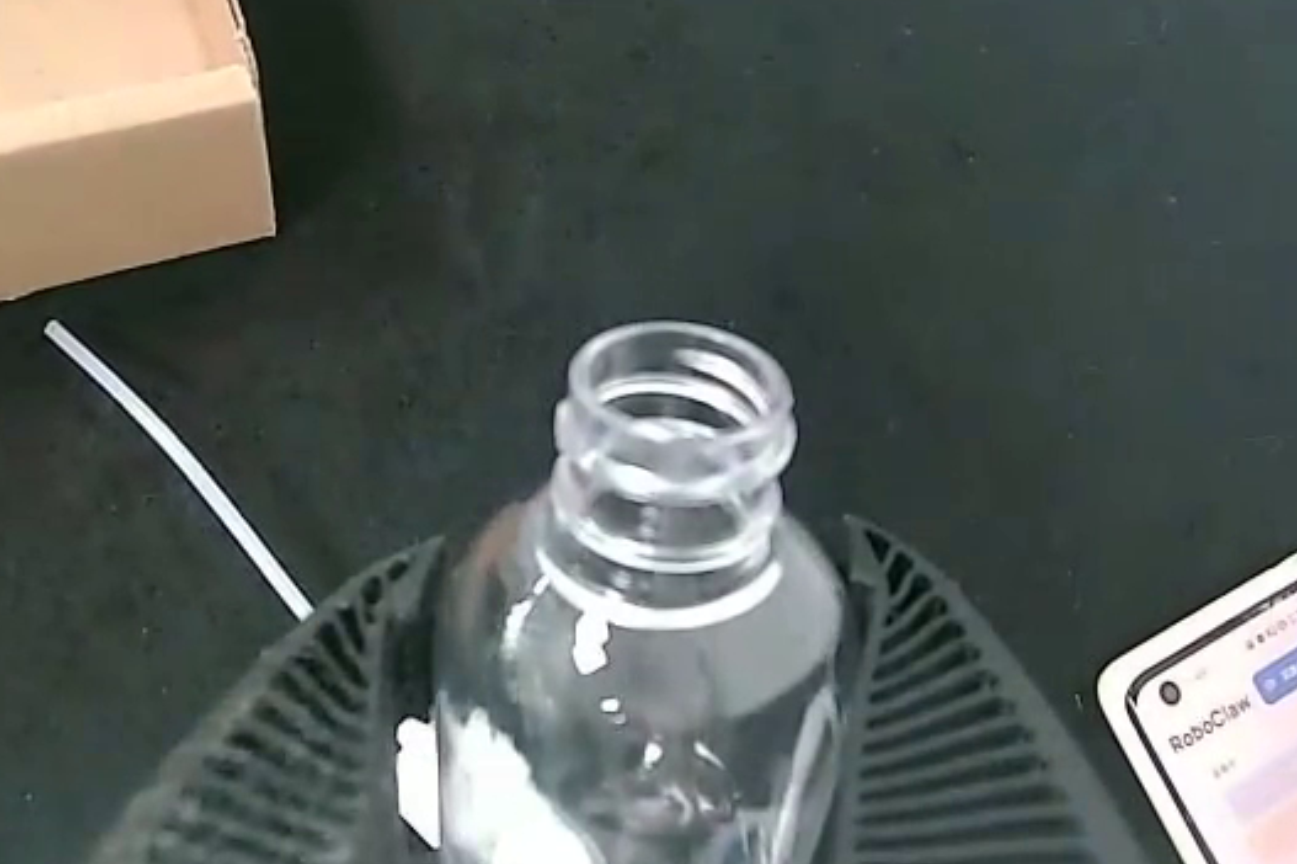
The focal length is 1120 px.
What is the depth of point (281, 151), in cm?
23.5
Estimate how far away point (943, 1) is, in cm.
28.4
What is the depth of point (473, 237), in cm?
23.9
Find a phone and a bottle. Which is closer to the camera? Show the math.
Phone: at (1266, 720), depth ≈ 24.1 cm
Bottle: at (643, 621), depth ≈ 10.6 cm
Comparison: 10.6 < 24.1
Closer to the camera: bottle
